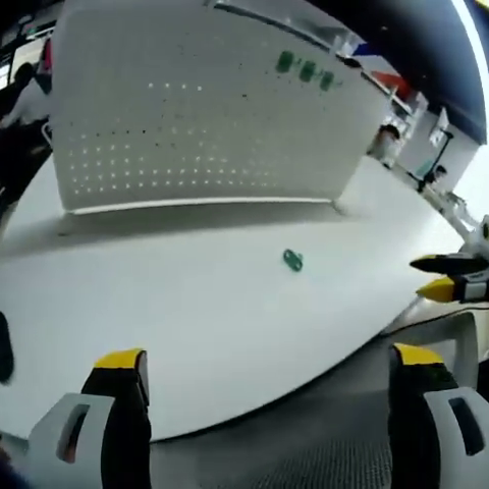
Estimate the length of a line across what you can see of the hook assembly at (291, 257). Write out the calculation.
True span ≈ 4.3 cm
Endpoints: (284, 250), (302, 268)
Span in pixels = √((302 − 284)² + (268 − 250)²) = 25 px
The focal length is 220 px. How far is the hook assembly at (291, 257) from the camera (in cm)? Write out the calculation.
Depth = focal length × true span ÷ span in pixels = 220 × 4.3 ÷ 25 = 37.8 cm
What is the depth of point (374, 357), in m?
0.30
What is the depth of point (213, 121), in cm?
31.2
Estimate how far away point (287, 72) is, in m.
0.29
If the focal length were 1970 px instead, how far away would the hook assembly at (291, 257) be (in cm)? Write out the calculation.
Depth = focal length × true span ÷ span in pixels = 1970 × 4.3 ÷ 25 = 338.8 cm
